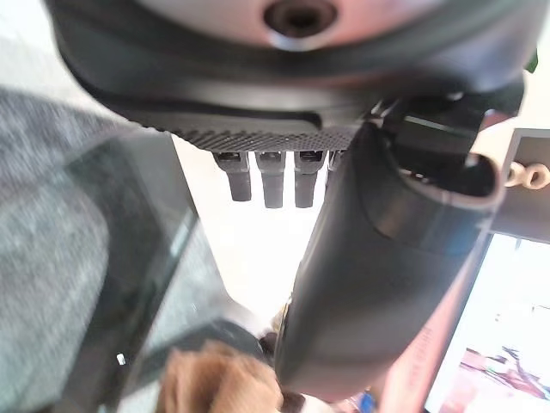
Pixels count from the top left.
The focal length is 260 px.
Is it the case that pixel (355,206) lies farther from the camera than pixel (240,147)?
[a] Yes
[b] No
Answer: b
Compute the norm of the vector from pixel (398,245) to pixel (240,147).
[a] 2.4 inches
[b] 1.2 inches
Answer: a
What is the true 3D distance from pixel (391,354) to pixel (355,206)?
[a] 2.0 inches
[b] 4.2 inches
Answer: a
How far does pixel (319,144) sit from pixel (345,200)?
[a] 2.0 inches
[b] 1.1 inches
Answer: b
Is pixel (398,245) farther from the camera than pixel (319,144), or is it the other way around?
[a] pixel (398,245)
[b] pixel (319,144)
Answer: b
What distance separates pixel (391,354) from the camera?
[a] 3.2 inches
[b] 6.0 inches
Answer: a
